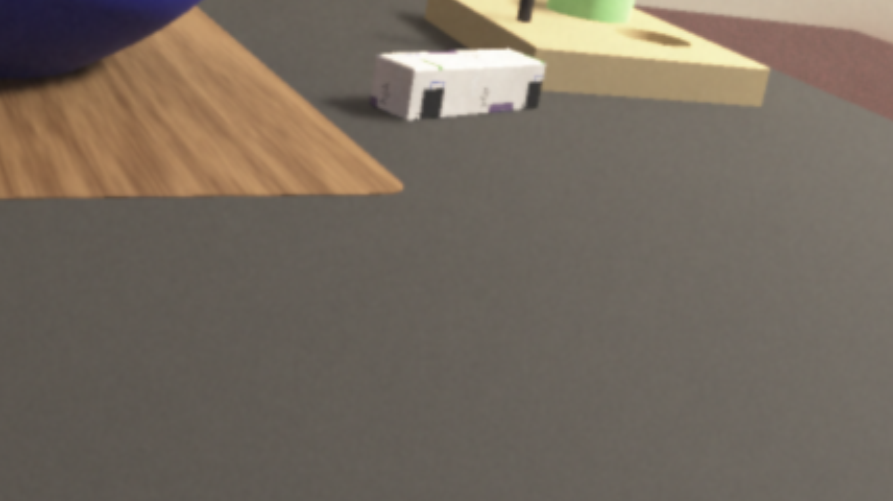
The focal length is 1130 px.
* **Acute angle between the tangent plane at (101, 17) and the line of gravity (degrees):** 39
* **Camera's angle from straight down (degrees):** 69
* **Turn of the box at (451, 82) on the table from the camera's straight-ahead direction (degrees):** 43
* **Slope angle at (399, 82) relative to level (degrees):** 90
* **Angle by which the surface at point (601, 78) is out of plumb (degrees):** 0
